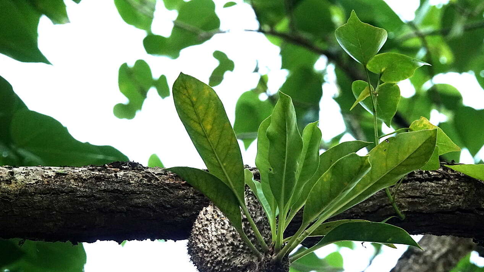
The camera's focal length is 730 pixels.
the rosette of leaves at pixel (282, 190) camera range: 61.8 cm
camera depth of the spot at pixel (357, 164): 58.0 cm
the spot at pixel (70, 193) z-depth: 70.0 cm
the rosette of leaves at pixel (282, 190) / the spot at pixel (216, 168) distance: 6.0 cm
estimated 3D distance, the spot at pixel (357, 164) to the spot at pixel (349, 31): 14.5 cm
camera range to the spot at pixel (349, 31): 65.8 cm
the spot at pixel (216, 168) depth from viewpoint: 62.4 cm
